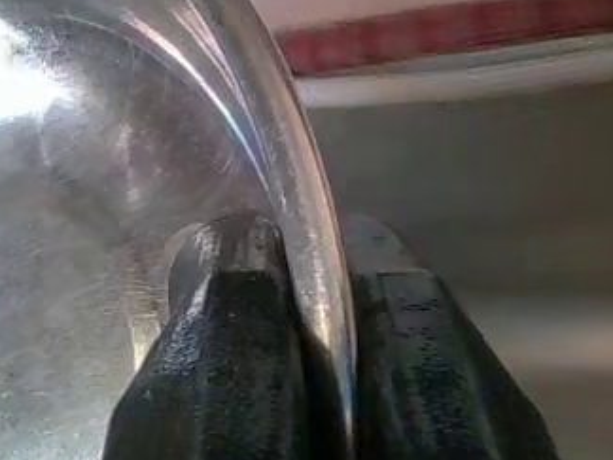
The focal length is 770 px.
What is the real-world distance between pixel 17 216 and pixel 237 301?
84mm

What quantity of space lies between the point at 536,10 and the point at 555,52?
20mm

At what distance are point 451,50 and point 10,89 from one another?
170 millimetres

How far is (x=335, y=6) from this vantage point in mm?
297

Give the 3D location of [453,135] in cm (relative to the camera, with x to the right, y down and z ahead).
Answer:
(5.1, -3.4, 27.5)

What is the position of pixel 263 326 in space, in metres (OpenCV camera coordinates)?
(-0.004, 0.009, 0.069)

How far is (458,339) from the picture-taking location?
0.227 feet

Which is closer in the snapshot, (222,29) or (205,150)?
(222,29)

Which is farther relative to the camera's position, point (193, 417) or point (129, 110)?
point (129, 110)

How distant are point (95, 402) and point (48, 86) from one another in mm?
58

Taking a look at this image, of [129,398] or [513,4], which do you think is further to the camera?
[513,4]

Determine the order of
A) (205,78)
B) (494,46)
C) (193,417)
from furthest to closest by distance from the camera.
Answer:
(494,46) → (205,78) → (193,417)

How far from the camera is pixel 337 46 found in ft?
0.908

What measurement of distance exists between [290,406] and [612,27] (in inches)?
9.05

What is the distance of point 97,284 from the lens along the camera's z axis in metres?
0.126

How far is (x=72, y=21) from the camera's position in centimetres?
12.6

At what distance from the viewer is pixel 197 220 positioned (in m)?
0.114

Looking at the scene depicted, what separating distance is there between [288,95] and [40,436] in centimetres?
8.6

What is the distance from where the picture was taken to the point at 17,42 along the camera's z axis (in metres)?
0.135

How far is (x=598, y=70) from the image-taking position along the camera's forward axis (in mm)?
250

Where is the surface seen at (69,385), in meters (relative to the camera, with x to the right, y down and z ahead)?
(-0.041, 0.027, 0.127)

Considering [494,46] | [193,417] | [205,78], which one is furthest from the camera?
[494,46]

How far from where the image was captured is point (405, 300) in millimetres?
72
